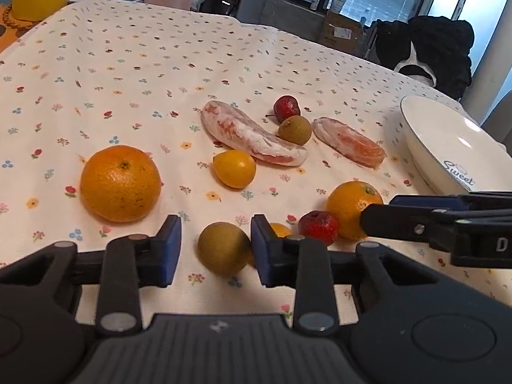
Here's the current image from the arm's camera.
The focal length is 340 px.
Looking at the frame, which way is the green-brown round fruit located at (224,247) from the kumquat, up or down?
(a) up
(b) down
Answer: b
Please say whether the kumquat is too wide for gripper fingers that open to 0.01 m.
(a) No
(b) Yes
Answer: b
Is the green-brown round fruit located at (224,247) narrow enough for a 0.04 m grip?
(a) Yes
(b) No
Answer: a
